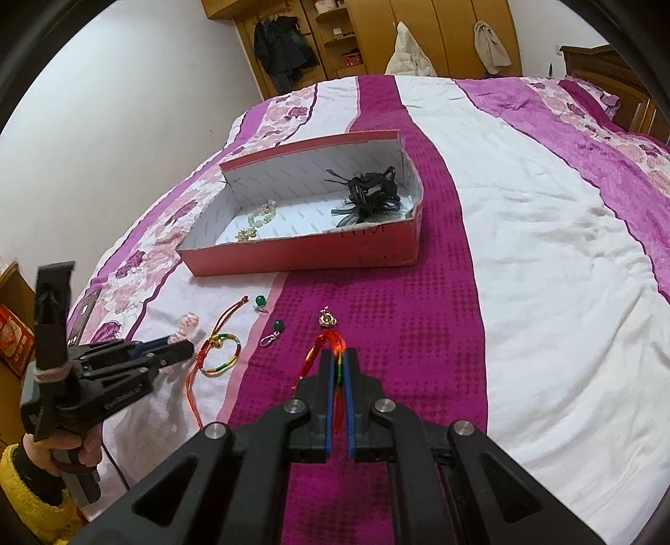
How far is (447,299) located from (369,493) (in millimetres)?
149

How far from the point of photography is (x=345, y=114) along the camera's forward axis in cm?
78.2

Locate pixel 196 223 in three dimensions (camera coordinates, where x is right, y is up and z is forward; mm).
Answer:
(-186, 91, 301)

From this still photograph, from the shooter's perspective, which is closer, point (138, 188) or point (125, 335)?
point (125, 335)

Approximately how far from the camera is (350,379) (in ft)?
0.293

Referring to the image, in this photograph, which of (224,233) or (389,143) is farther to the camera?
(224,233)

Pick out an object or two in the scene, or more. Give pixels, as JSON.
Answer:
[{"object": "bracelet", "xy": [330, 343]}]

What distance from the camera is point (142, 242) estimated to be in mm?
465

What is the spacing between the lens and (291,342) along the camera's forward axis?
19.9 cm

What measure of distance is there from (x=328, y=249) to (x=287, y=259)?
0.044m

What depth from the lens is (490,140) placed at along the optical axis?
1.273 feet

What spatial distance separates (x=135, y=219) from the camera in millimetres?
1306

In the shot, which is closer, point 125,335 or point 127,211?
point 125,335

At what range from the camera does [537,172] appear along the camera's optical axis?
0.923 ft

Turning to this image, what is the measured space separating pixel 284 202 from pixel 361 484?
1.187ft

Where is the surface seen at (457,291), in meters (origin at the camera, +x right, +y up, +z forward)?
(0.098, 0.000, 0.190)

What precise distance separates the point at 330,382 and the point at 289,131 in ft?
2.954

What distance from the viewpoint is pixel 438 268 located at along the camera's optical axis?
211mm
